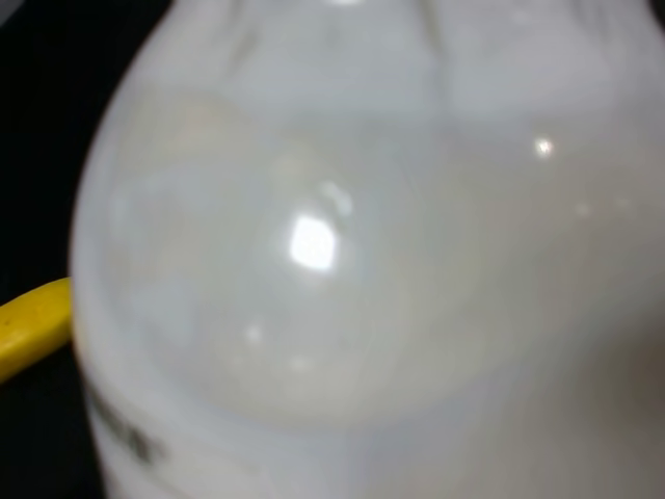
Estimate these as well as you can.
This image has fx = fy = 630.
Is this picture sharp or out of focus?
It is quite blurry and out of focus.
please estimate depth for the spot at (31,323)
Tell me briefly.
Somewhere near 338 mm.
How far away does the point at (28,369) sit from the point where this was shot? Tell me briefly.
347 mm or so.
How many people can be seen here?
None
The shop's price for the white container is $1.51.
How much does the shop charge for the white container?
The shop charges $1.51 for it.
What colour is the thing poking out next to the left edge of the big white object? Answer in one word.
Yellow
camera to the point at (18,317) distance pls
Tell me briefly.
338 mm or so.
